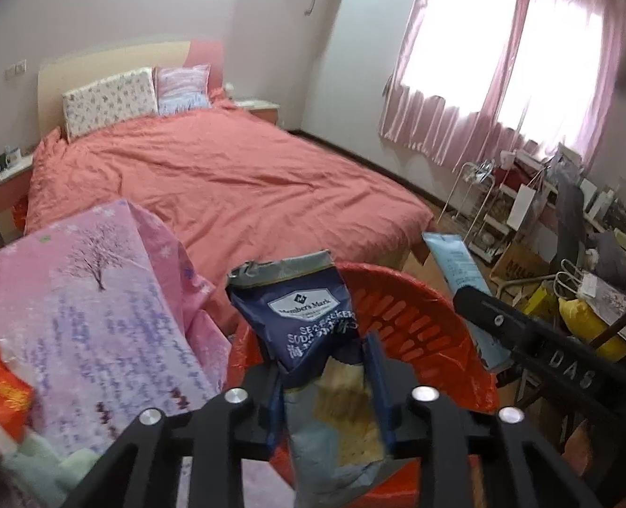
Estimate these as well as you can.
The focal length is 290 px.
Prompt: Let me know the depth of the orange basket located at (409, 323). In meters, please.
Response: 0.36 m

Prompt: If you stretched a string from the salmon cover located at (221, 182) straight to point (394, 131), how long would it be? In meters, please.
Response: 1.84 m

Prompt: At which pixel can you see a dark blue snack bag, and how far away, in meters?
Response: (304, 323), 0.11 m

